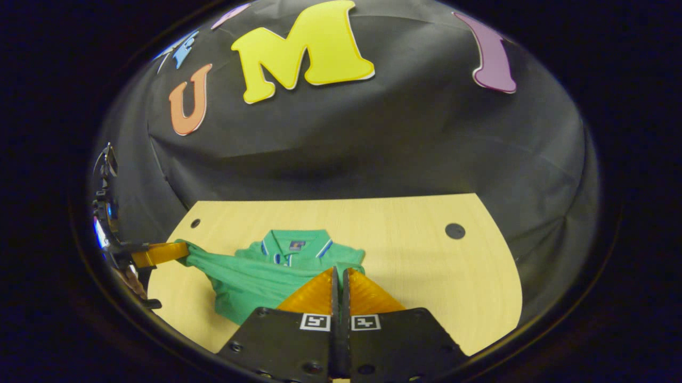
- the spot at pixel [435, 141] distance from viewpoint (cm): 34.7
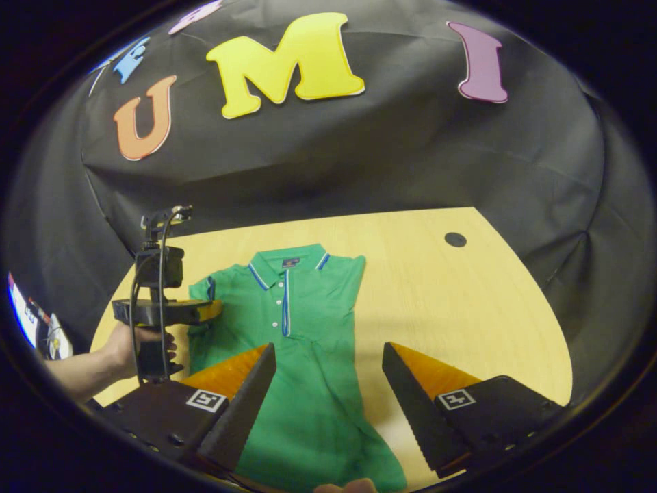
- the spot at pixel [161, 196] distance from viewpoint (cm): 56.5
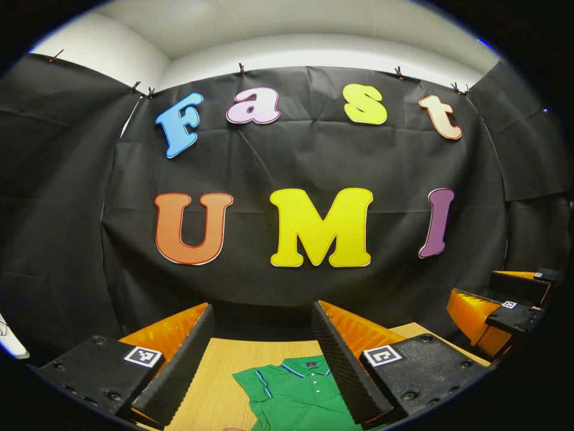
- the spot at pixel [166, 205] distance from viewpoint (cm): 61.8
